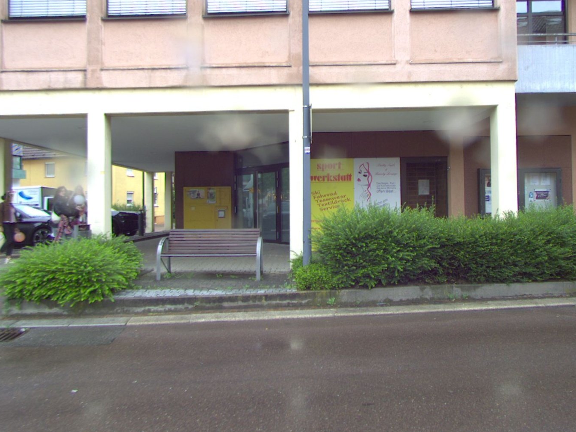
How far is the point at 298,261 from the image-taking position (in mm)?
7434

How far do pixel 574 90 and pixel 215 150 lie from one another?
9989 mm

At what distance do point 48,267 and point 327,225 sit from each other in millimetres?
4026

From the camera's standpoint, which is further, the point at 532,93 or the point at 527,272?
the point at 532,93

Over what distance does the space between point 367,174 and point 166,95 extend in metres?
5.31

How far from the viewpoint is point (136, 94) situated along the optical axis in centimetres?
824

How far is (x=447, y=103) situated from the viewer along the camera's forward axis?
26.5ft

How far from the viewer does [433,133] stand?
1069cm

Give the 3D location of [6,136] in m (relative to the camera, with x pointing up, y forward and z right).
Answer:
(2.02, 11.05, -7.40)

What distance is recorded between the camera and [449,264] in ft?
22.7

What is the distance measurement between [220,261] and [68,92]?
14.7 feet

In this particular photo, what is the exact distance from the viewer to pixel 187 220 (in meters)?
14.2

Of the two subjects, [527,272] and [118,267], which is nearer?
[118,267]

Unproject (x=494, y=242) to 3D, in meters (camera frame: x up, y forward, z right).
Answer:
(-0.41, 6.83, 3.30)

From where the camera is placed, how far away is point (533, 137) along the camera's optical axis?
1061 cm

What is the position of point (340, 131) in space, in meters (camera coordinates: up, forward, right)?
(2.08, 10.77, 1.33)

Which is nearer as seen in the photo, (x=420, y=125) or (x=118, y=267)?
(x=118, y=267)

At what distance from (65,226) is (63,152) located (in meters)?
6.07

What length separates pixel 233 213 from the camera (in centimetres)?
1417

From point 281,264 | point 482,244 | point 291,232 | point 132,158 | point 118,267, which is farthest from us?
point 132,158

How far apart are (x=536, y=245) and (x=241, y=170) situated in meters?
9.07

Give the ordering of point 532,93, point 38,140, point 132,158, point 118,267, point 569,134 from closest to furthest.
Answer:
point 118,267 < point 532,93 < point 569,134 < point 38,140 < point 132,158

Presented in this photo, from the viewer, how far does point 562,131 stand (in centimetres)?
1061
